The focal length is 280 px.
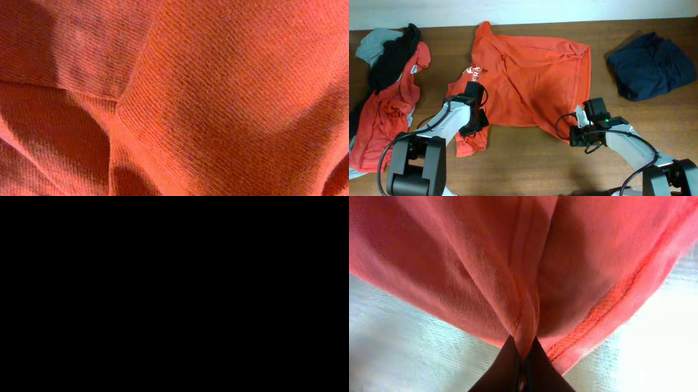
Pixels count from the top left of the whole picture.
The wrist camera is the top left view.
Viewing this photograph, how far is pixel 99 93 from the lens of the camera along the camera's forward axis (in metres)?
0.090

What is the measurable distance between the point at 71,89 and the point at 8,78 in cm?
1.9

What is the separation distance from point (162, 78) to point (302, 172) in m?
0.052

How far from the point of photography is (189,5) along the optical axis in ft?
0.237

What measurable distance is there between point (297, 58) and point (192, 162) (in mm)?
42

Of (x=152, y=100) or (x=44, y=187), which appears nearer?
(x=152, y=100)

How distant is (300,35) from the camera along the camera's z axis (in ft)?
0.249

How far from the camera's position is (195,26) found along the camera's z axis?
0.240ft

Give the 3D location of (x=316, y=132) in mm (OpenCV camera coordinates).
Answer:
(44, 11, 84)

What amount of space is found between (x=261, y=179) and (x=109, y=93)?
0.175 feet

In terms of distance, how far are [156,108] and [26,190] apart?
0.202 ft

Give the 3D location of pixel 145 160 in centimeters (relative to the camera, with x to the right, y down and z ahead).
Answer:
(-0.9, 2.0, 8.7)

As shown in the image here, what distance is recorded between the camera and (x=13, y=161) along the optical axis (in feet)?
0.323

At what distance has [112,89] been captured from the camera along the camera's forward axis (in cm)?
8.9

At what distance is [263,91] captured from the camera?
77mm

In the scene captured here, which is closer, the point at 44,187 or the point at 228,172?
the point at 228,172

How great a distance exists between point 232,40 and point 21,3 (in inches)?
2.42

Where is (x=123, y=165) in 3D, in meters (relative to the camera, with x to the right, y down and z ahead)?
(-0.017, 0.023, 0.092)

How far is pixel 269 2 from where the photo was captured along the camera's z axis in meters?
0.072

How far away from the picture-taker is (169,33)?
74 millimetres
